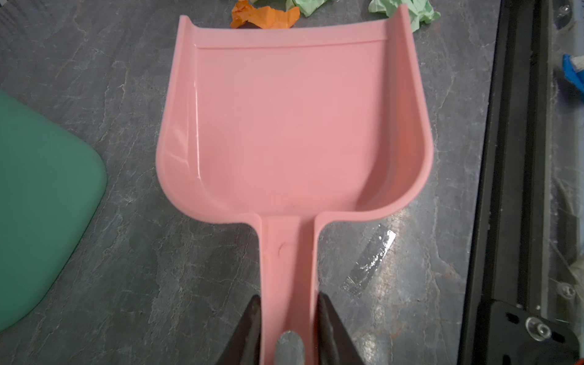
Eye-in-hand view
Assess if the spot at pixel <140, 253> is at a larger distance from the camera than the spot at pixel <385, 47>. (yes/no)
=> Yes
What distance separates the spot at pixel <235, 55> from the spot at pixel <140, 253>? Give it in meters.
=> About 0.20 m
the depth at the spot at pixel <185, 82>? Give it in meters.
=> About 0.13 m
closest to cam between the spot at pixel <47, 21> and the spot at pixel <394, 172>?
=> The spot at pixel <394, 172>
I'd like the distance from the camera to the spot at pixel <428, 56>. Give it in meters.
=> About 0.27 m
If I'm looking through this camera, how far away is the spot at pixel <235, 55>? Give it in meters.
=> About 0.14 m
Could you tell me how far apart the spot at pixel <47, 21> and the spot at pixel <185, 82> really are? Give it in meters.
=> About 0.38 m
